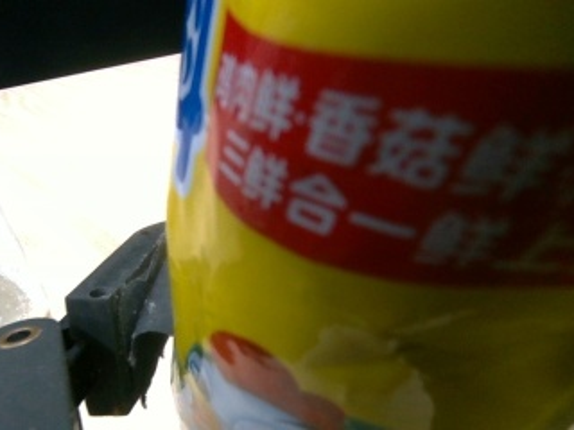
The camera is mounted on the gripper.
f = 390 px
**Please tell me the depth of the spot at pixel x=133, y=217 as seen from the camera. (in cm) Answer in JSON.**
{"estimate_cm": 23.9}

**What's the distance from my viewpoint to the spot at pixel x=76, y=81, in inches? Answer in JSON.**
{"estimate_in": 20.6}

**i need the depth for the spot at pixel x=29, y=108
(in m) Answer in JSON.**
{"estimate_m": 0.435}

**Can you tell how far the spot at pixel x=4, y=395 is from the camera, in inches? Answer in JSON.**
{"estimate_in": 2.2}

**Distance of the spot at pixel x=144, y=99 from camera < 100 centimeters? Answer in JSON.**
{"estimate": true}

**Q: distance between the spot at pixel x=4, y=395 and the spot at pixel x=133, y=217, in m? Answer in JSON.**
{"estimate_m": 0.193}

